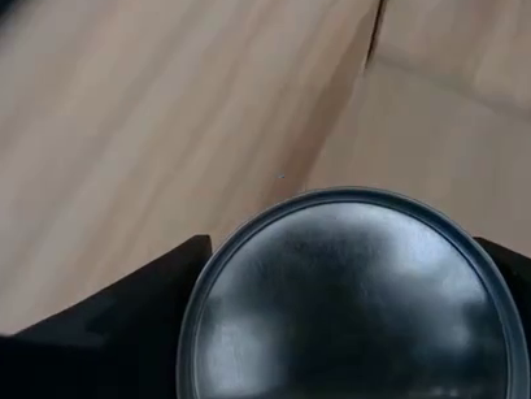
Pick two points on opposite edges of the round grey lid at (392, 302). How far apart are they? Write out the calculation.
Physical size ≈ 6.4 cm
Endpoints: (190, 302), (513, 302)
Apparent size = 513 − 190 = 323 px
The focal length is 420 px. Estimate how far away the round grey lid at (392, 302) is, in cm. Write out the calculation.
Distance from the camera = focal length × physical size / apparent size = 420 × 6.4 / 323 = 8.3 cm
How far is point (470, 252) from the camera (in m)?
0.085
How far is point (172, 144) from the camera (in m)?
0.286
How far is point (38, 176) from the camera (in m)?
0.280
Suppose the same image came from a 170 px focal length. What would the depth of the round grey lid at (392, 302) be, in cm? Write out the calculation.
Distance from the camera = focal length × physical size / apparent size = 170 × 6.4 / 323 = 3.4 cm
